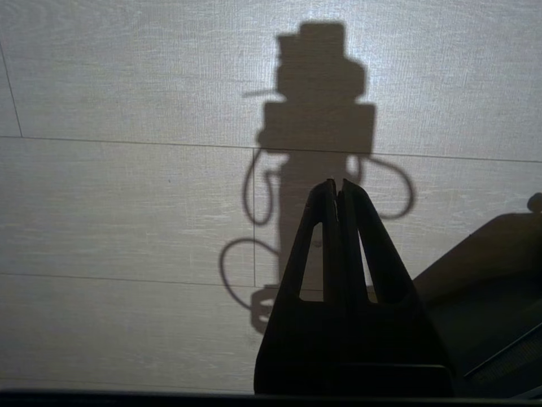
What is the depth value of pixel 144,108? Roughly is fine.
45cm
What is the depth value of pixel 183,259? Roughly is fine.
52cm
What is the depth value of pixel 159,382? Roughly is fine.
61cm
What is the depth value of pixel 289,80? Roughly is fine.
42cm
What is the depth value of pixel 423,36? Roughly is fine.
39cm
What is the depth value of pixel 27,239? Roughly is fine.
54cm
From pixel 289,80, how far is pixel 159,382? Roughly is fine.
51cm
